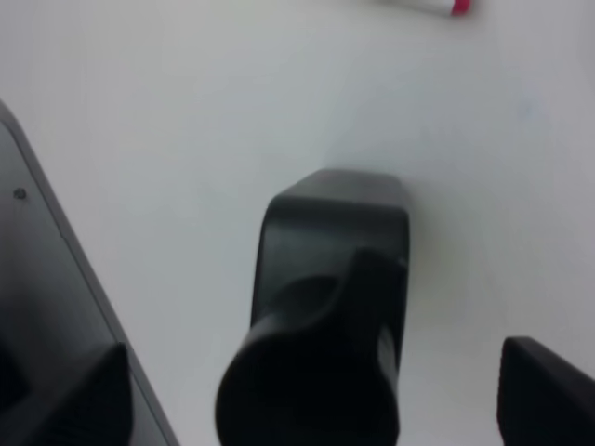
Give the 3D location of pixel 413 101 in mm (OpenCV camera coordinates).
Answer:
(44, -48, 213)

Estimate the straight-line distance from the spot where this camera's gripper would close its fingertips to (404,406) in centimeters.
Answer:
13.0

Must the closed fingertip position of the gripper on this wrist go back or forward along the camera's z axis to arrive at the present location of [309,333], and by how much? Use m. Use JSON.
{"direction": "back", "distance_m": 0.021}

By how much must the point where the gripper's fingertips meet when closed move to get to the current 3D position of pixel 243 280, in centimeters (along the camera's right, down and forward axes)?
(-2.7, -0.8, 11.4)

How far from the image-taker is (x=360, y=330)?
10.0cm

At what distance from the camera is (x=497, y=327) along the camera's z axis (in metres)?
0.224

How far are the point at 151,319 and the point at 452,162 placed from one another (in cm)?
14.0

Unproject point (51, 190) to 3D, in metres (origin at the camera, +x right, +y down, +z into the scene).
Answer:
(-0.103, -0.016, 0.237)

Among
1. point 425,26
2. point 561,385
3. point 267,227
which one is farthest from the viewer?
point 425,26

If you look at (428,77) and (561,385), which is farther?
(428,77)

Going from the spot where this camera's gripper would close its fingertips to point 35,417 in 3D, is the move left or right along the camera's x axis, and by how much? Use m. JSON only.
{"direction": "left", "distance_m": 0.045}

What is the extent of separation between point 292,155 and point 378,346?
0.434 feet

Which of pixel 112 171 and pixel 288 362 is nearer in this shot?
pixel 288 362

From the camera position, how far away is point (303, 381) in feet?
0.329

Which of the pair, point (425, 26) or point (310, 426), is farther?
point (425, 26)

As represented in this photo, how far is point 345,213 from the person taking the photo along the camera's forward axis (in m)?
0.131

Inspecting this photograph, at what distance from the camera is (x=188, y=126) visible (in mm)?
225

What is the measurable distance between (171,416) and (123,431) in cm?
14.1

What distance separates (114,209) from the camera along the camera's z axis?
23.5 centimetres

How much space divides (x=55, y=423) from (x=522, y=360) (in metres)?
0.082

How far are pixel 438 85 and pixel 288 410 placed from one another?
15.0 cm

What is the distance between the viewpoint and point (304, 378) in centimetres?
10.0

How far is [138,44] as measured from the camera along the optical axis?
8.74 inches

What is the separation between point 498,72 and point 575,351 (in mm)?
112

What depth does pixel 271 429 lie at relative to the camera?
0.336 ft

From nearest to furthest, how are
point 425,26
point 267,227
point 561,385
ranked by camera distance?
point 561,385 < point 267,227 < point 425,26

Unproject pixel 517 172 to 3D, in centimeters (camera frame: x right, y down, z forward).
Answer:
(8.4, -2.1, 21.4)
